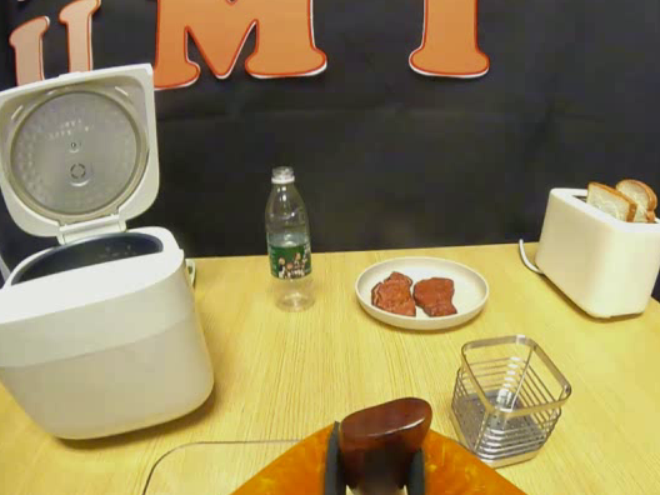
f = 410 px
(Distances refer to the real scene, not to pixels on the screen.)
direct distance pixel [299, 330]–pixel [313, 35] = 575 mm.
sensor-to-pixel [313, 35] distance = 641 mm.
pixel [261, 333] range from camera = 521 mm.
far object pixel [299, 330] vs pixel [583, 139] = Pixel [583, 139].
pixel [176, 299] or pixel [373, 209] farther away = Pixel [373, 209].
